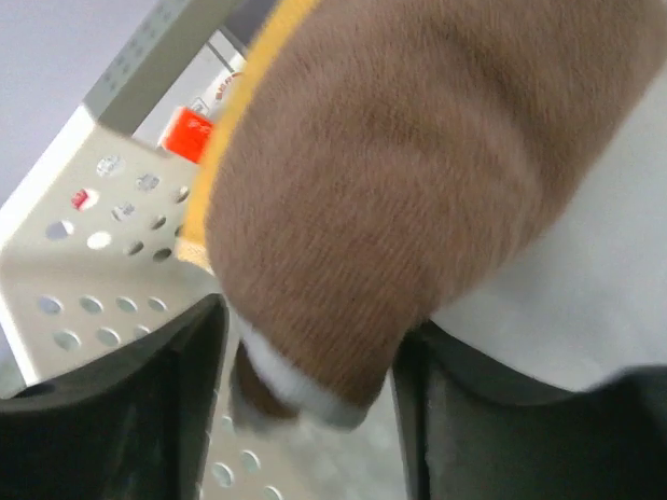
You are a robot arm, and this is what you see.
[request] Point to a white perforated basket.
[reply] (x=66, y=275)
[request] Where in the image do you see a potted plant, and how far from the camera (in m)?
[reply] no potted plant in view
[request] Where in the image do you see the brown-tan towel, and how far from the camera (in m)?
[reply] (x=400, y=189), 0.11m
